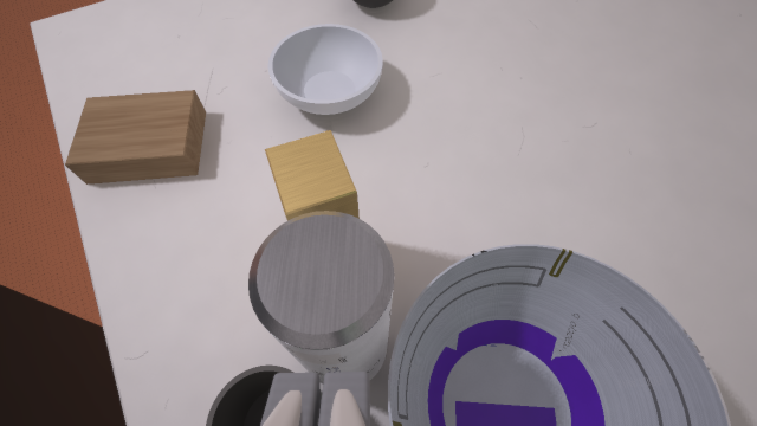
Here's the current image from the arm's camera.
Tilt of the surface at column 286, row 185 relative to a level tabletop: 0°
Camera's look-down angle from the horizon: 61°
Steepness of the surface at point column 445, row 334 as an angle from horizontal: 62°
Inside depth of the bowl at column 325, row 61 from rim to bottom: 3.1 centimetres
